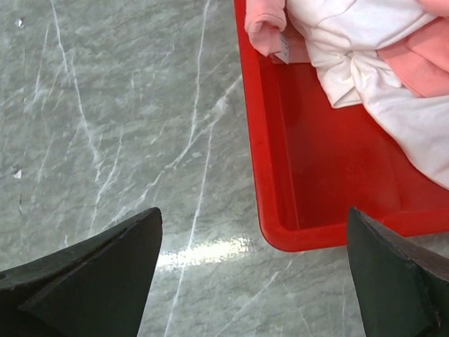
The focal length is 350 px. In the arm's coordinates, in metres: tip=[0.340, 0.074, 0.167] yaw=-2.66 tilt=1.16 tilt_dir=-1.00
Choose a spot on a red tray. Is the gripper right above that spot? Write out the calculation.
Red tray: at (324, 161)
Spot straight below the gripper: (281, 236)
Gap right in the picture ~ 0.027 m
Gap up in the picture ~ 0.073 m
Picture right, in the arm's axes = (cos(yaw), sin(yaw)) = (cos(-2.66), sin(-2.66)) = (-0.886, -0.463)
Picture up, in the arm's axes = (-sin(yaw), cos(yaw)) = (0.463, -0.886)
Move = gap right * picture right + gap up * picture up = 0.027 * (-0.886, -0.463) + 0.073 * (0.463, -0.886) = (0.010, -0.077) m
Goal = tip + move = (0.340, 0.074) + (0.010, -0.077) = (0.350, -0.003) m
Distance to move = sqrt(0.010**2 + (-0.077)**2) = 0.078 m
Lined up (within 0.02 m)? 0.078 >= 0.02, so no
